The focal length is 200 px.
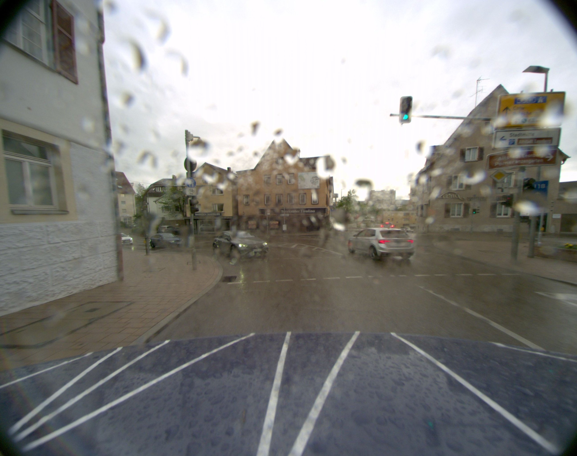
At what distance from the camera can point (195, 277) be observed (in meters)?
7.06

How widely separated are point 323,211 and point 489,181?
64.5 ft

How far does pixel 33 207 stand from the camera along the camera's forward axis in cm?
423

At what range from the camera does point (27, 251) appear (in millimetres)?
3909

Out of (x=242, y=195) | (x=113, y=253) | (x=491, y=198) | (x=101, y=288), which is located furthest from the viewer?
(x=242, y=195)

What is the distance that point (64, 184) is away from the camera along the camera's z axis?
4564 mm

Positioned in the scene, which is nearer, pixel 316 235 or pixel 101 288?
pixel 101 288

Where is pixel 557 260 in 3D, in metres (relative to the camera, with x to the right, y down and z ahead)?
(11.05, 1.23, 8.37)

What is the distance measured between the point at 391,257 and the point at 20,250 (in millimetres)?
9864

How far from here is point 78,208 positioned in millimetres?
4872

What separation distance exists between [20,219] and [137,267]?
697 centimetres

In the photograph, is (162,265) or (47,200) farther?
(162,265)

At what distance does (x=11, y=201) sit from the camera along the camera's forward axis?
154 inches

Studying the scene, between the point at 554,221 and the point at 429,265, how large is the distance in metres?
26.1

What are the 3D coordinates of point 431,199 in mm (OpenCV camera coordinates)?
(17438, -3801, 24915)

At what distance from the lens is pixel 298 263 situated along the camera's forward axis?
9.23 m

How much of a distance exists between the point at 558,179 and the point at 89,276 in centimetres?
3673

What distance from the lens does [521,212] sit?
2195 cm

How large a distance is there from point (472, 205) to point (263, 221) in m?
26.3

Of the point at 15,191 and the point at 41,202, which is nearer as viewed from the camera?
the point at 15,191

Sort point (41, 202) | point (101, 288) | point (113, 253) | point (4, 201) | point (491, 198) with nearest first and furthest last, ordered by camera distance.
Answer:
point (4, 201), point (41, 202), point (101, 288), point (113, 253), point (491, 198)

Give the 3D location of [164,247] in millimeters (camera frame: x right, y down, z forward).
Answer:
(-12860, 1788, 20797)

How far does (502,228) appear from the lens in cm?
2258
